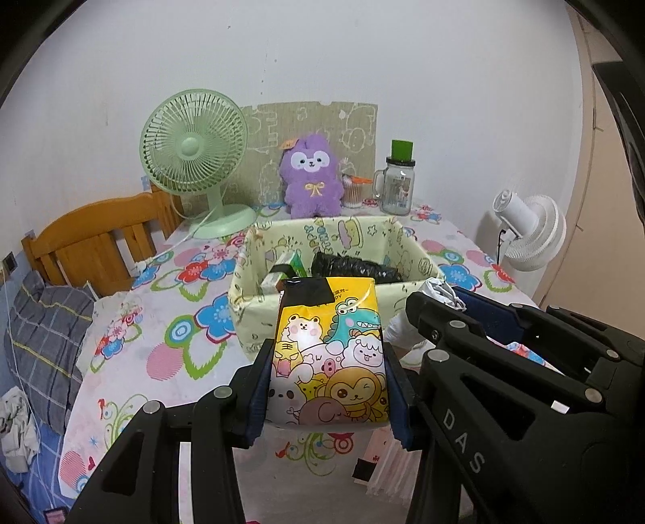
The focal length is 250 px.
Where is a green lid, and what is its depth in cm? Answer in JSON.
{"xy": [402, 148], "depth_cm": 49.2}
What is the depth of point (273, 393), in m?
0.09
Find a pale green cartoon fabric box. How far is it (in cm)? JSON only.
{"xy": [379, 239], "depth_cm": 33.4}
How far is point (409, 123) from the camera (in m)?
0.56
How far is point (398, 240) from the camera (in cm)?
29.7
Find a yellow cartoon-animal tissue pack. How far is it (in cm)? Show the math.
Location: (327, 366)
Edges: (274, 354), (382, 349)
Size in the image = √((382 - 274)² + (354 - 349)²) = 108 px
Actual size ≈ 4.5 cm
Distance = focal length · actual size / size in the image = 250 · 4.5 / 108 = 10.4 cm
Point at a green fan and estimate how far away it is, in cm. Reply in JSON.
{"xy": [193, 139], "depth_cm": 33.5}
